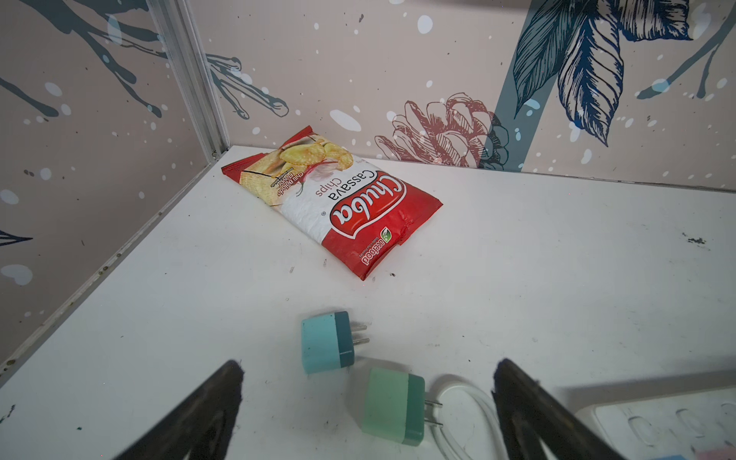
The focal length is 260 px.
**Question:** You're trying to reach the blue plug at (326, 346). Move left or right? Answer in a sentence.
**Answer:** For the blue plug at (326, 346), it's left.

**Question:** The green plug at (392, 410): nearer than 0.05 m to the end effector's fingertips? (Y/N)
**Answer:** N

**Question:** How far ahead, along the approach direction, is the blue plug at (326, 346) from the gripper fingers in metres? Roughly is fine. Tell me briefly.
**Answer:** About 0.09 m.

